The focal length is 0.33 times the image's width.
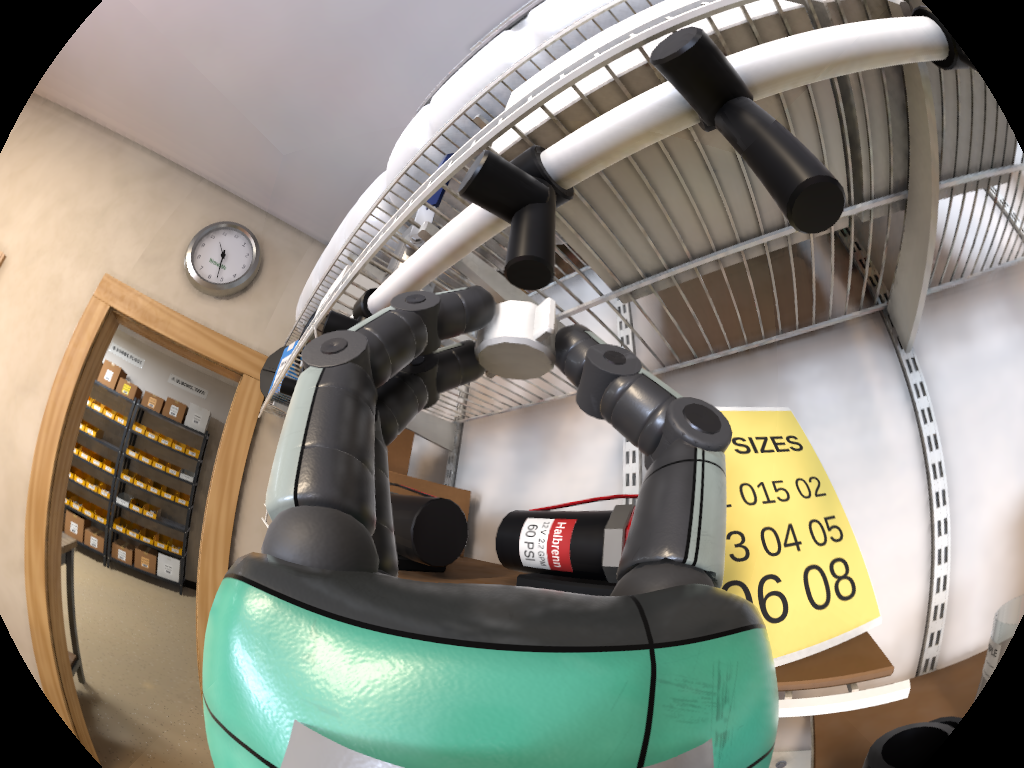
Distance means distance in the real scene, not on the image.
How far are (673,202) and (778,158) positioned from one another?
18.8 cm

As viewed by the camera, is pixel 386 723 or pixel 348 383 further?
pixel 348 383

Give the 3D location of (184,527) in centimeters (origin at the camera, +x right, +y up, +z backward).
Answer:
(-368.5, -161.5, -227.2)

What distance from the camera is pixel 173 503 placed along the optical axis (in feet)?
7.080

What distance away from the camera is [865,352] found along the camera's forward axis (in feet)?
0.838

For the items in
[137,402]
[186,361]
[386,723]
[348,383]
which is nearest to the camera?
[386,723]

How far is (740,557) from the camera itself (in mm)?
111

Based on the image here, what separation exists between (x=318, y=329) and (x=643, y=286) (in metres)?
0.444

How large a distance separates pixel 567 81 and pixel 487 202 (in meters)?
0.089

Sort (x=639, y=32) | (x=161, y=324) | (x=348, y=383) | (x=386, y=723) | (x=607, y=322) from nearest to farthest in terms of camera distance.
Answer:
(x=386, y=723) → (x=348, y=383) → (x=639, y=32) → (x=607, y=322) → (x=161, y=324)

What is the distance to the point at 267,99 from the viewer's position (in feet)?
2.001

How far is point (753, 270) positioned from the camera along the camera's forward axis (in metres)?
0.408

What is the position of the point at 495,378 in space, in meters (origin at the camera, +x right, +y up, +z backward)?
(-0.037, 0.012, -0.752)

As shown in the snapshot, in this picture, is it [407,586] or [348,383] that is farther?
[348,383]

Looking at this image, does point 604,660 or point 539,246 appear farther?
point 539,246

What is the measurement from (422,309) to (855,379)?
1.559 feet

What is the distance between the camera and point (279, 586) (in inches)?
1.05

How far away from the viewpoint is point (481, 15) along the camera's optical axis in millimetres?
477

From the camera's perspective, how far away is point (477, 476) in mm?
672

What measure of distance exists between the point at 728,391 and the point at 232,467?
4.324ft

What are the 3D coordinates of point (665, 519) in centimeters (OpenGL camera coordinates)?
(3.0, -2.6, -5.7)

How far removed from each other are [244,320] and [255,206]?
1.790 ft

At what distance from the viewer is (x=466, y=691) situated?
0.021 metres
